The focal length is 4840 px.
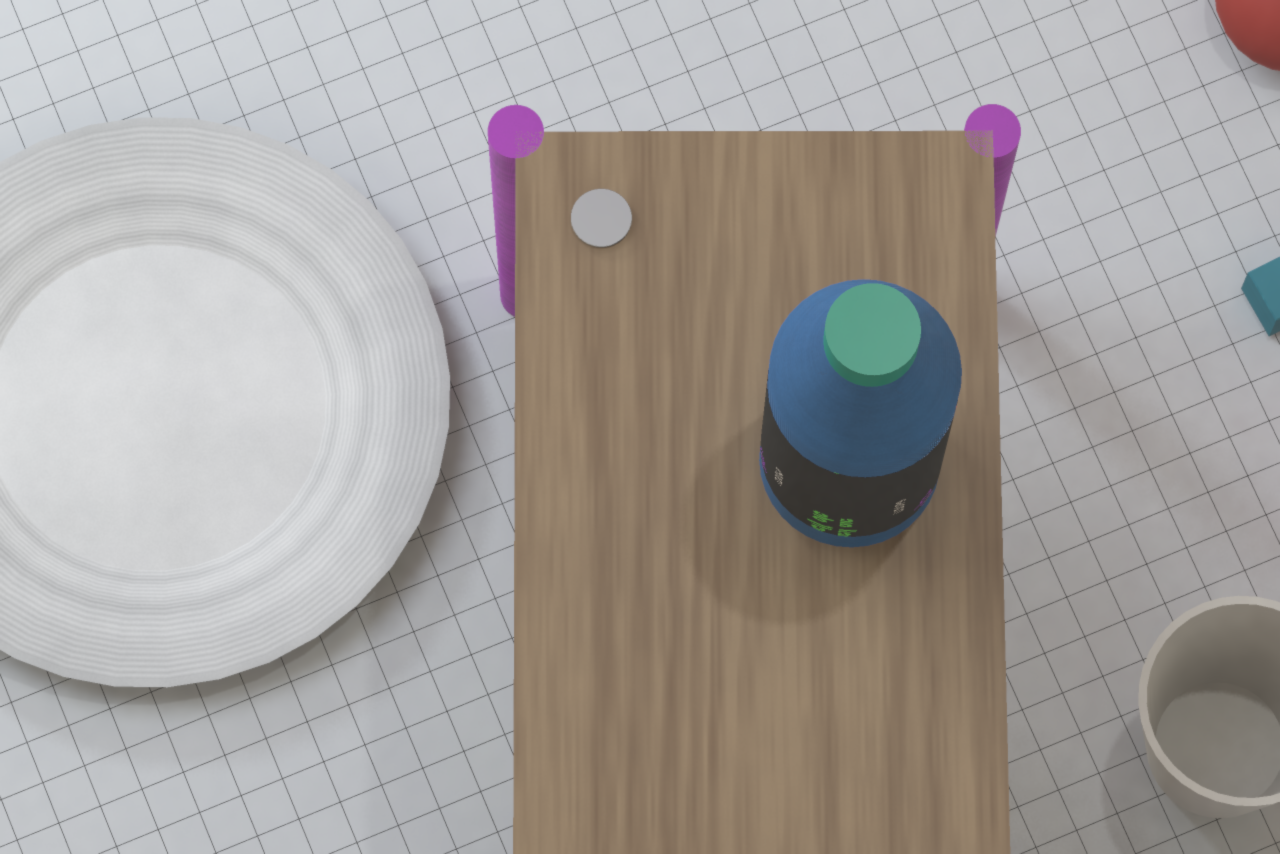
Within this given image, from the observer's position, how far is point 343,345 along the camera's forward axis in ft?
6.119

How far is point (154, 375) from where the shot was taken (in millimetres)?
1865

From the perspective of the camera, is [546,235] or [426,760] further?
[426,760]

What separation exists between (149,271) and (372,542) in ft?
0.467

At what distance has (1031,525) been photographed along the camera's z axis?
1855 millimetres

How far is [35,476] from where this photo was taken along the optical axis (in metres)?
1.854

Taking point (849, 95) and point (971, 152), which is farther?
point (849, 95)

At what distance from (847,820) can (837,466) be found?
140 mm

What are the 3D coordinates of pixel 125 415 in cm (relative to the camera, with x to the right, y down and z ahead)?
(-19.8, -0.4, 186.1)

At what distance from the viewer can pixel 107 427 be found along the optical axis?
186.0 cm

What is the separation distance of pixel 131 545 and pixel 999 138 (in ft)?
1.261

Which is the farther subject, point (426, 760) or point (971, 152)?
point (426, 760)

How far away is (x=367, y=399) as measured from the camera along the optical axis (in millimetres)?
1857

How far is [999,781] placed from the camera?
1.631 m

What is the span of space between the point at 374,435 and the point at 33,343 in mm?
138

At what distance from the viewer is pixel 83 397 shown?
1863 millimetres

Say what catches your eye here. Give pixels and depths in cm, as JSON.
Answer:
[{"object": "coin", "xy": [601, 218], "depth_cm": 168.1}, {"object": "plate", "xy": [201, 401], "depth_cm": 186.3}]

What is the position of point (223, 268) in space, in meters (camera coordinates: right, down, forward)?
(-0.162, -0.062, 1.877)
